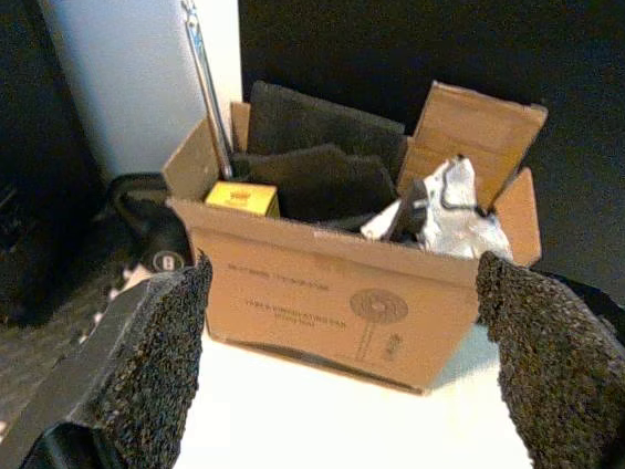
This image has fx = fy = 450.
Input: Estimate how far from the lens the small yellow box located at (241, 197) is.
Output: 636 mm
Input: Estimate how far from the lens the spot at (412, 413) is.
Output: 792 mm
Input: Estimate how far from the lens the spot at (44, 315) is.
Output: 833 mm
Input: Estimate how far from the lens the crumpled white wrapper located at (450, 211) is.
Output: 568 mm
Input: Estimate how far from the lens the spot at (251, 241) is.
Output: 595 mm
